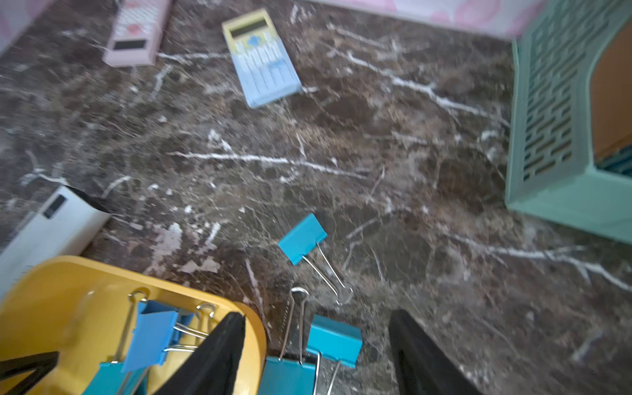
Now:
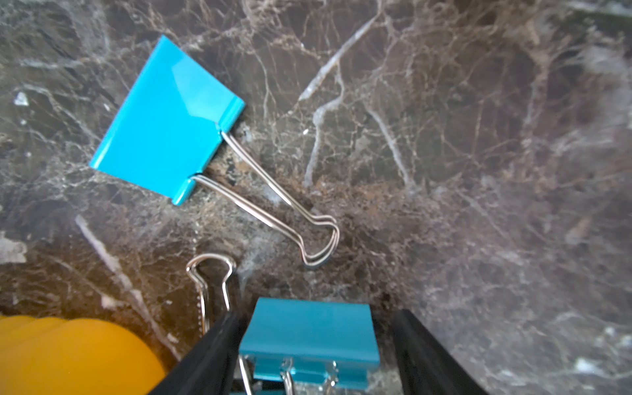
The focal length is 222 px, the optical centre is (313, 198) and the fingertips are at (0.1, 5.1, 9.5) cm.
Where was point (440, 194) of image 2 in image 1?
[394, 287]
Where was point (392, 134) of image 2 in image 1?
[378, 259]
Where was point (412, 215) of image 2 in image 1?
[383, 293]
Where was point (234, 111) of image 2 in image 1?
[323, 237]
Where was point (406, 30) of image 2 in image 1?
[387, 224]
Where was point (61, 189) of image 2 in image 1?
[244, 246]
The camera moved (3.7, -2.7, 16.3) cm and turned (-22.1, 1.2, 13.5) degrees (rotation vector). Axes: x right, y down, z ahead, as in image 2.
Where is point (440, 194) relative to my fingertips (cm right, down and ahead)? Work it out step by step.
In image 1: (394, 287)
Lens distortion: small
With the camera's turn undone = (394, 287) rotated by (22.1, -1.2, -13.5) degrees = (392, 178)
Shift in x = 392 − 440 = -48 px
Pixels from centre = 392 − 313 = 79 px
Depth = (focal length × move right − pixels from centre × move ahead) / shift = (222 × 3.7 − 79 × 16.3) / (-48) = (821.4 − 1287.7) / (-48) = -466.3 / (-48) = 9.7 cm
Right of the camera = (x − centre x) × depth / focal length = (440 − 313) × 9.7 / 222 = 5.5 cm
Down from the camera = (y − centre y) × depth / focal length = (194 − 198) × 9.7 / 222 = -0.2 cm
Offset = (right, down, depth) − fingertips = (5.5, -0.2, 9.7) − (0.1, 5.1, 9.5) = (5.4, -5.3, 0.2) cm
Between the fingers? no
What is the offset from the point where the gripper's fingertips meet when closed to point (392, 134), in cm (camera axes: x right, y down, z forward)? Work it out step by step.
In image 1: (378, 259)
Lens distortion: small, but non-square pixels can throw off triangulation
Depth by eye ≈ 9.4 cm
Right of the camera ≈ 3.4 cm
Down from the camera ≈ -2.5 cm
Offset = (right, down, depth) − fingertips = (3.4, -2.5, 9.4) − (0.1, 5.1, 9.5) = (3.3, -7.6, -0.1) cm
Between the fingers? no
